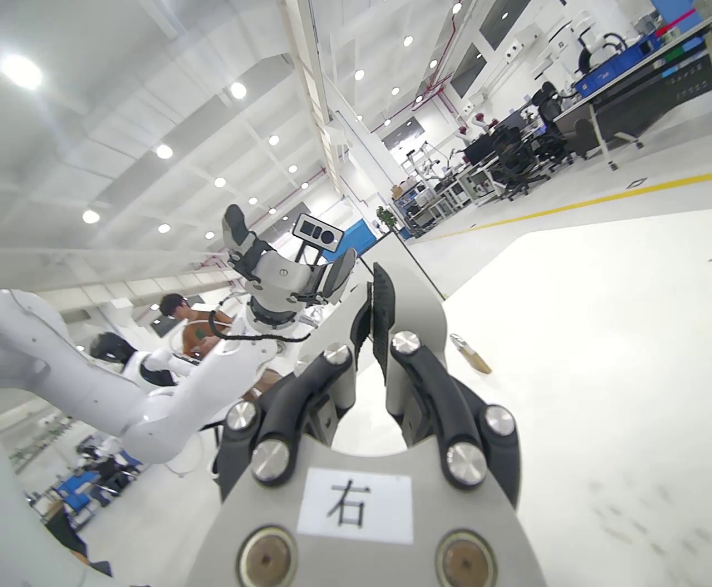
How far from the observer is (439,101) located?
695.7 centimetres

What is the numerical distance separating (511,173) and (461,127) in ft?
8.950

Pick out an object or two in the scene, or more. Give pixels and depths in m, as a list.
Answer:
- small brass lock (470,353): 0.347 m

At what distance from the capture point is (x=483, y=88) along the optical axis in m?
6.062

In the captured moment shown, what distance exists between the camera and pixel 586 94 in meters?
2.483

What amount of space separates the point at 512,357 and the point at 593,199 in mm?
3055

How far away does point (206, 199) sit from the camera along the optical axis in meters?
5.052

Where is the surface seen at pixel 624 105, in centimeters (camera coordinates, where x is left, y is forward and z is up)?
(-252.3, 236.1, 169.5)

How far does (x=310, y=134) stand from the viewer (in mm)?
5857

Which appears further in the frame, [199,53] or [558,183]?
[558,183]

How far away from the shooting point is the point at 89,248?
12.662ft

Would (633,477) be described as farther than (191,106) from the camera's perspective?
No

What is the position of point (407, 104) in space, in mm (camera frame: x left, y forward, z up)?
(-1187, 6929, 4668)

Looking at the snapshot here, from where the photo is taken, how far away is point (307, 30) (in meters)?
3.137

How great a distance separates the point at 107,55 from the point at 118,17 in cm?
38.2

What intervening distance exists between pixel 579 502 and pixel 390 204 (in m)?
6.683

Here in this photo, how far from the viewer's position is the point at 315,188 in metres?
7.133

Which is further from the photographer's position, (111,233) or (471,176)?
(471,176)
